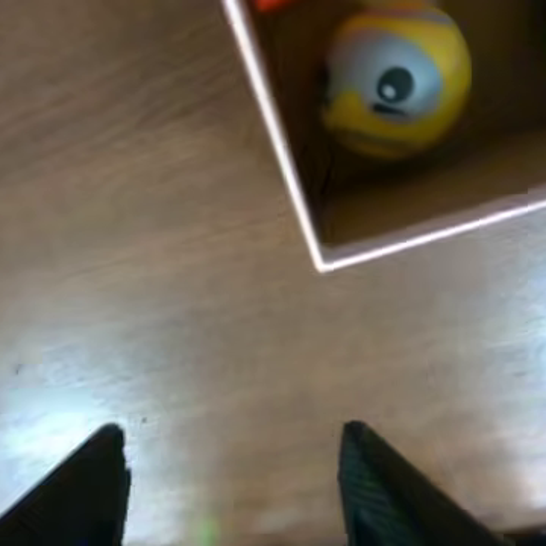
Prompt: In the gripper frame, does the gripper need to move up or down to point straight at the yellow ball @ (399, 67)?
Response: Go up.

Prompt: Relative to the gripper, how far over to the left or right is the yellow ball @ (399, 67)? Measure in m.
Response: About 0.056 m to the right.

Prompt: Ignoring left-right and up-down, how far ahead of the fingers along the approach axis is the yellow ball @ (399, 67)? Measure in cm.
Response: 11.5 cm or so.

